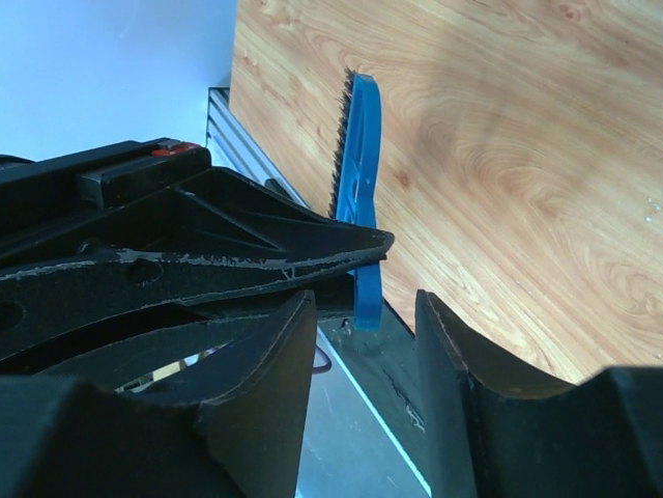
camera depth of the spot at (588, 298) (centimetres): 25.0
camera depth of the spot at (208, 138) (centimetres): 71.8
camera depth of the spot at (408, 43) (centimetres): 32.6
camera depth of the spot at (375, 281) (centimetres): 15.3
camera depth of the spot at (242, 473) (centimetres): 6.8
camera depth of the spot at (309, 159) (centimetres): 48.2
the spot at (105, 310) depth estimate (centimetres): 12.8
